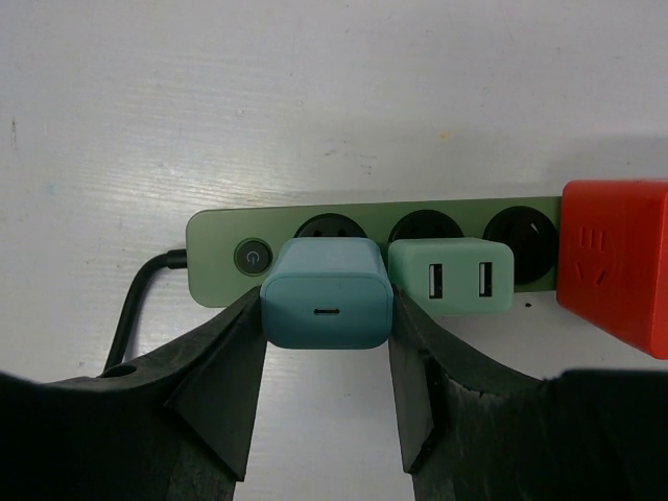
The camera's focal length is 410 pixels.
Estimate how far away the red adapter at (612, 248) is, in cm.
15.8
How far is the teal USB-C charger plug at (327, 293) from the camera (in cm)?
13.1
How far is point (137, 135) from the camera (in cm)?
20.9
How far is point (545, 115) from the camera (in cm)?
21.8
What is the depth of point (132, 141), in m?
0.21
